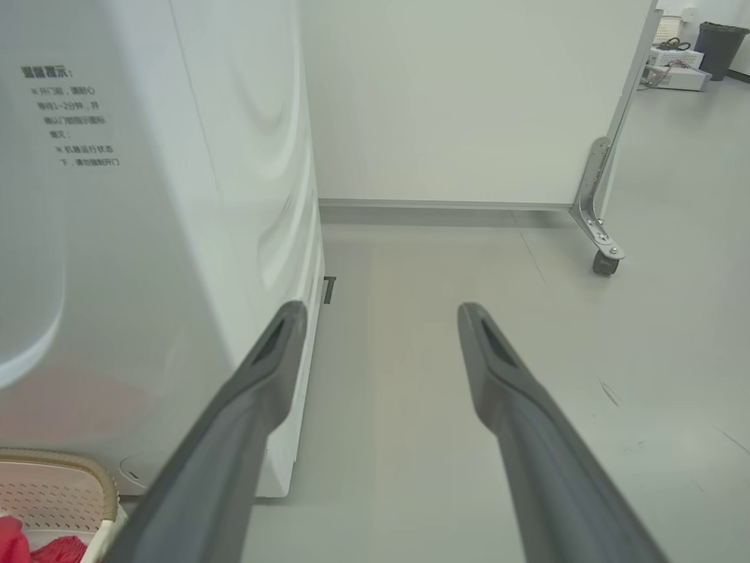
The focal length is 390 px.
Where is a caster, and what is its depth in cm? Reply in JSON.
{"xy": [604, 264], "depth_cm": 74.2}
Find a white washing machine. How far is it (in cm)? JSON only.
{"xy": [91, 116], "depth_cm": 16.1}
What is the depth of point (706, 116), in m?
1.578
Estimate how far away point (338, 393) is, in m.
0.543
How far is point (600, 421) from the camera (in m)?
0.510
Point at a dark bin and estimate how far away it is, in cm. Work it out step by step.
Pixel: (720, 39)
Edge pixels: (698, 37), (734, 56)
Size in the image = sqrt((734 - 698)^2 + (56 - 37)^2) = 41 px
Physical size ≈ 22.7 cm
Depth = focal length * physical size / size in the image = 390 * 22.7 / 41 = 215.9 cm
